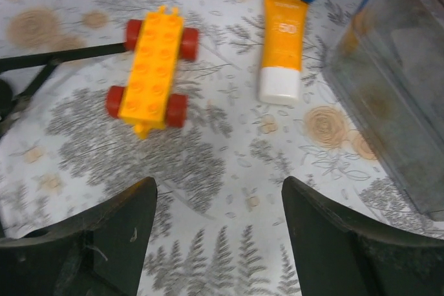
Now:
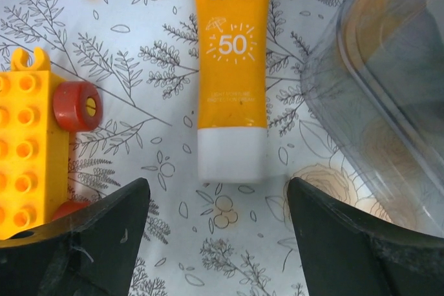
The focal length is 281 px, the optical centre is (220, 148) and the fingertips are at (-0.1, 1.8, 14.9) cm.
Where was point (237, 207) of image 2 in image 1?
[276, 122]
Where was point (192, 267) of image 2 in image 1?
[243, 155]
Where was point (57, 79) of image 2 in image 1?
[185, 26]
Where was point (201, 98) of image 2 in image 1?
[265, 52]
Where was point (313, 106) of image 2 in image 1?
[326, 74]
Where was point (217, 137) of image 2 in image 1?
[275, 72]
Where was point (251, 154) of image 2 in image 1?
[294, 84]
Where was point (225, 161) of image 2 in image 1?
[278, 85]
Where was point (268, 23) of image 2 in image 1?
[303, 27]
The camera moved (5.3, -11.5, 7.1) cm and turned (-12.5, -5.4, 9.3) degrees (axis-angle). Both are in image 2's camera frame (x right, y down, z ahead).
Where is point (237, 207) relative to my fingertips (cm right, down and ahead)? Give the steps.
Same point in image 1: (276, 122)
Lens distortion: small
Without the rotation = (276, 122) rotated by (12.5, 5.4, -9.3) degrees = (297, 45)
Parallax in y = 45 - 207 = -162 px
Pixels from centre = 45 - 148 = -103 px
Depth = (focal length * move down - pixels from centre * move ahead) / parallax = (281 * (-11.5) - (-103) * 7.1) / (-162) = (-3231.5 - (-731.3)) / (-162) = -2500.2 / (-162) = 15.4 cm
Right of the camera = (x - centre x) * depth / focal length = (237 - 220) * 15.4 / 281 = 0.9 cm
Down from the camera = (y - centre y) * depth / focal length = (207 - 148) * 15.4 / 281 = 3.2 cm
Offset = (right, down, depth) - fingertips = (0.9, 3.2, 15.4) - (-0.1, 1.8, 14.9) = (1.0, 1.4, 0.5) cm
Between the fingers? maybe
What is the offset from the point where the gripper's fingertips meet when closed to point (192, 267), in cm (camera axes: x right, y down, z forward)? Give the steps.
Same point in image 1: (243, 155)
Lens distortion: small
Without the rotation = (243, 155) rotated by (12.5, 5.4, -9.3) degrees = (266, 87)
Parallax in y = 87 - 267 = -180 px
Pixels from centre = 87 - 148 = -61 px
Depth = (focal length * move down - pixels from centre * move ahead) / parallax = (281 * (-11.5) - (-61) * 7.1) / (-180) = (-3231.5 - (-433.1)) / (-180) = -2798.4 / (-180) = 15.5 cm
Right of the camera = (x - centre x) * depth / focal length = (192 - 220) * 15.5 / 281 = -1.5 cm
Down from the camera = (y - centre y) * depth / focal length = (267 - 148) * 15.5 / 281 = 6.6 cm
Offset = (right, down, depth) - fingertips = (-1.5, 6.6, 15.5) - (-0.1, 1.8, 14.9) = (-1.4, 4.8, 0.6) cm
Between the fingers? no
